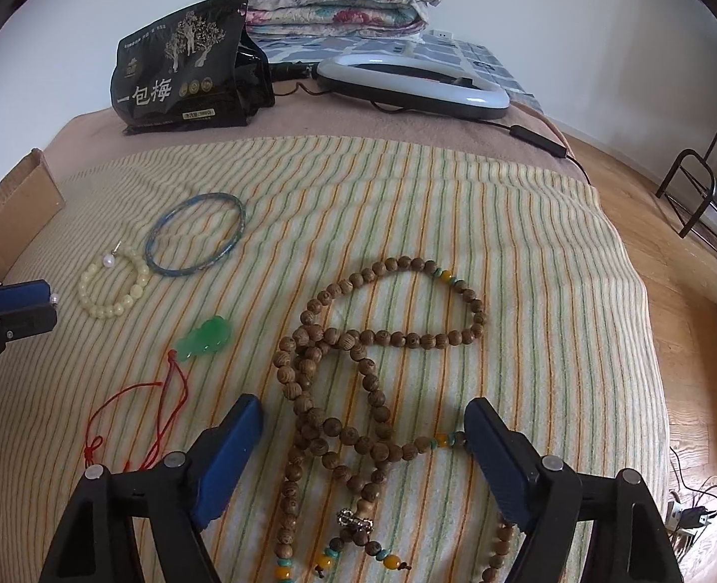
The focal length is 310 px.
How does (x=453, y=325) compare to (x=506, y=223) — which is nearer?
(x=453, y=325)

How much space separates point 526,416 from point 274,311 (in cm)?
12.5

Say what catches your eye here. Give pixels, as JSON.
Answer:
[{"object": "long wooden bead strand", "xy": [359, 340]}]

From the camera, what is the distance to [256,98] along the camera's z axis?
0.893 ft

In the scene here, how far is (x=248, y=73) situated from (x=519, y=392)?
1.126 ft

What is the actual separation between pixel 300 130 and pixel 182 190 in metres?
0.12

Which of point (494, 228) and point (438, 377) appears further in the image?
point (494, 228)

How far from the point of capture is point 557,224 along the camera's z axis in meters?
0.18

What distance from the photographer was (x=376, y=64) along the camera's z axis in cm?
38.8

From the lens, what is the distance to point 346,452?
105 mm

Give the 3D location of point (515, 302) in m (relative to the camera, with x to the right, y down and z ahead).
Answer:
(0.081, 0.004, 0.146)

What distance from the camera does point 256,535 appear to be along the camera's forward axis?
8.5cm

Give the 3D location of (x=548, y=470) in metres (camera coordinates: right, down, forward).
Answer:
(0.050, 0.046, 0.060)

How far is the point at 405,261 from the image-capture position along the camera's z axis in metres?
0.15

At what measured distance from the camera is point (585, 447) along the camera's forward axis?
10.3cm

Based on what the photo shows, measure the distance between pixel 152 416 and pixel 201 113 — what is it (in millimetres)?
301

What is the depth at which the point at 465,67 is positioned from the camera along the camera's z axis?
22.24 inches

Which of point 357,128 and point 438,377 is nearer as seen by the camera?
point 438,377
